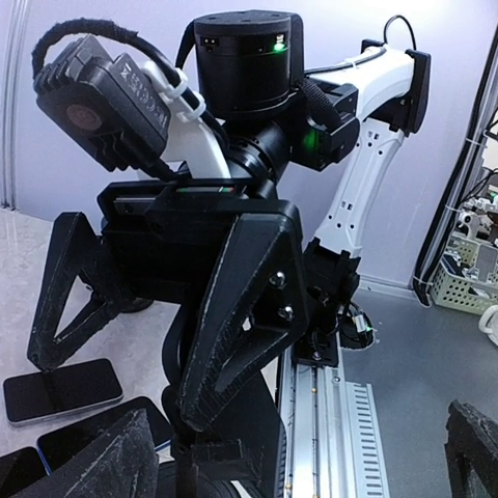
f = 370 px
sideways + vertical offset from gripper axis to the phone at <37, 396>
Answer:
left by 29.3cm, then down by 20.4cm
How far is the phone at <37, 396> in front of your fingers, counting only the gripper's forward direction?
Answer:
15.4cm
